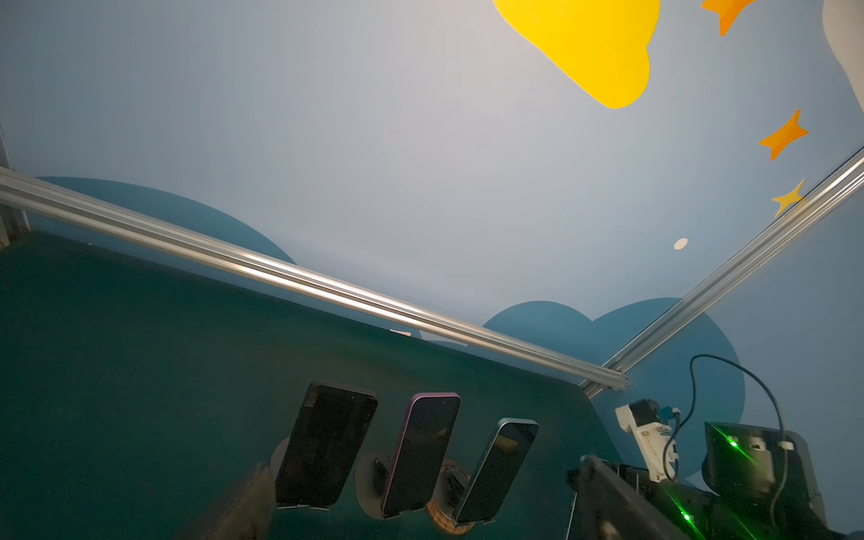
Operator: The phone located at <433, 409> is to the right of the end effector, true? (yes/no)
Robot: Yes
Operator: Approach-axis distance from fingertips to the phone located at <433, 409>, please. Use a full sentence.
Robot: Measured along the approach axis, the fingertips are short of the phone located at <433, 409> by 190 millimeters.
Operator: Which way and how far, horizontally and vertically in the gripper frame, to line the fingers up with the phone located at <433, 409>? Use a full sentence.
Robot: To line the gripper up with the phone located at <433, 409> in its own frame, it should move 12 millimeters to the right and 167 millimeters down.
